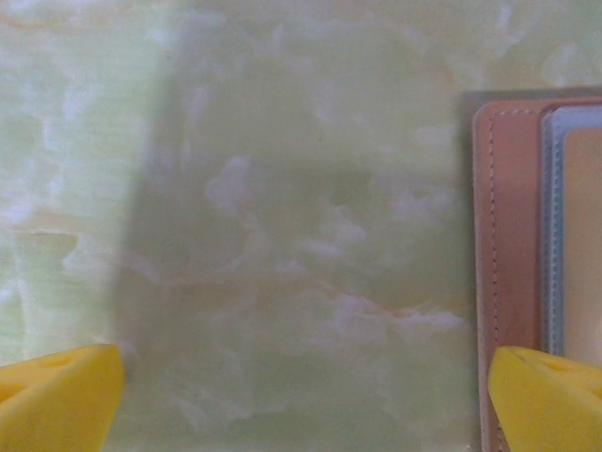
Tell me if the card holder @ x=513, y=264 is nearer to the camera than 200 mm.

Yes

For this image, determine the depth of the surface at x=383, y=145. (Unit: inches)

Roughly 3.8 in

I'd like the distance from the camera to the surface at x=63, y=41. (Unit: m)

Roughly 0.093 m

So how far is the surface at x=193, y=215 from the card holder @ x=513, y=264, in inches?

Roughly 3.3 in

